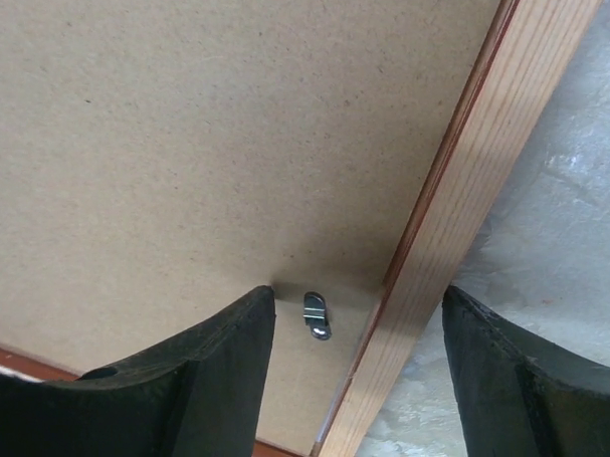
For alignment with the frame rail at column 492, row 156, what lateral step should the arm take in centimetres? A rough figure will do.
Right 3 cm

